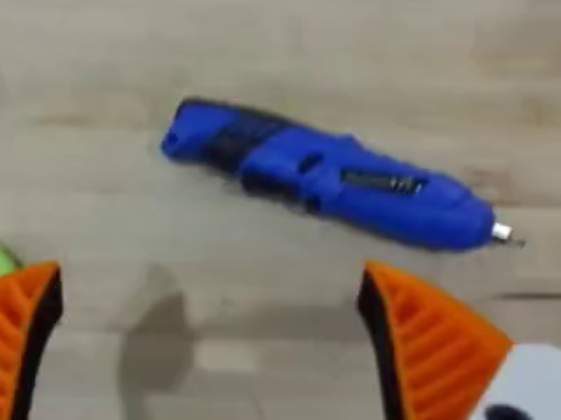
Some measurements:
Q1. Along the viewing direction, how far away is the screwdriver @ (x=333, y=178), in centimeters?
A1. around 38.8cm

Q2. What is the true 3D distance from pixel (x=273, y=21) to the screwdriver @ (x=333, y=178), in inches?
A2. around 5.3in

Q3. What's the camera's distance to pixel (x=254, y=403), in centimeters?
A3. around 39.4cm

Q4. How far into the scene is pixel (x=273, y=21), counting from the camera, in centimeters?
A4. around 45.6cm

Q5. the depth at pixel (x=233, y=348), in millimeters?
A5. around 399mm

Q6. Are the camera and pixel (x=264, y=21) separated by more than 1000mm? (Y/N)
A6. N

